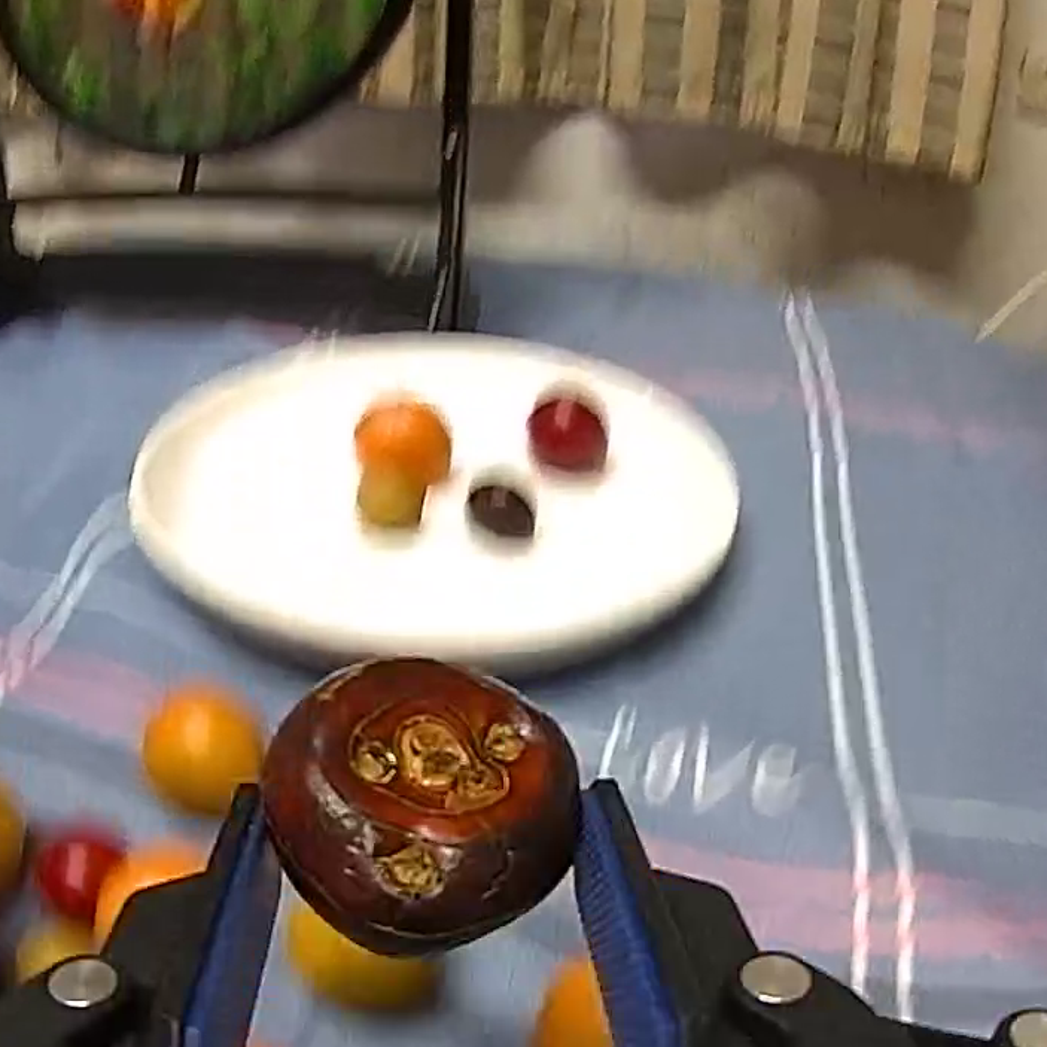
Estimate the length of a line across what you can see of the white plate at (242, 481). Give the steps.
Real size ~ 25.0 cm
Opposite edges: (131, 478), (738, 518)
Size in the image = sqrt((738 - 131)**2 + (518 - 478)**2) = 608 px
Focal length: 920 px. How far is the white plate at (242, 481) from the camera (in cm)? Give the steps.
Depth = focal length * real size / size in the image = 920 * 25.0 / 608 = 37.8 cm
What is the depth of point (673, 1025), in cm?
7.4
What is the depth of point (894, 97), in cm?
81.2
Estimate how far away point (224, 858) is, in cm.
9.9
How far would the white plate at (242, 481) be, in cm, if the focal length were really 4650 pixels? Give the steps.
Depth = focal length * real size / size in the image = 4650 * 25.0 / 608 = 191.2 cm
